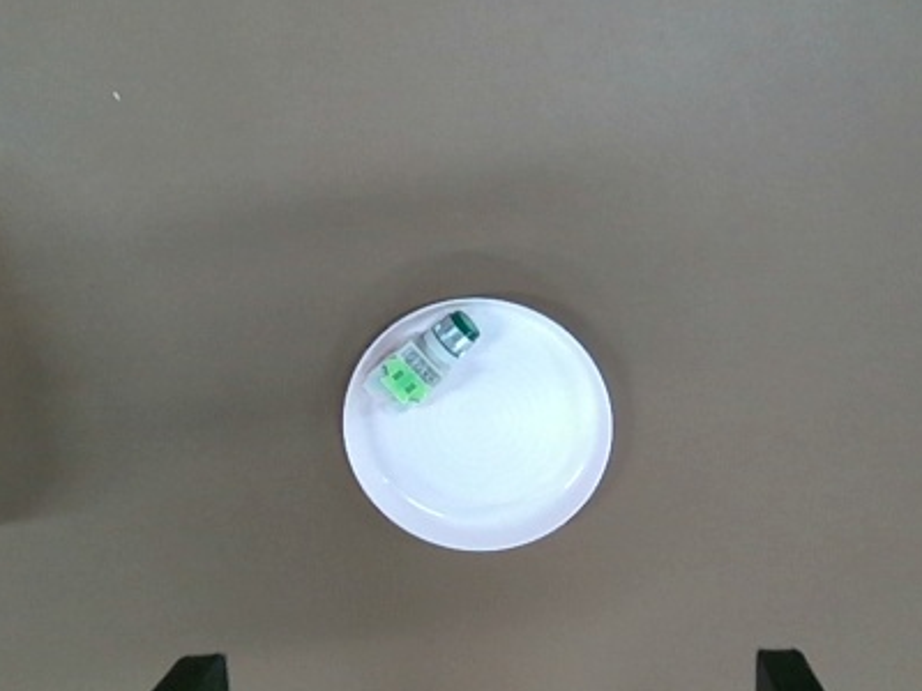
For my lab report, what is the width of the pink plate? -> 18.5 cm
Please tell me the depth of the pink plate as seen from the camera. -> 63.4 cm
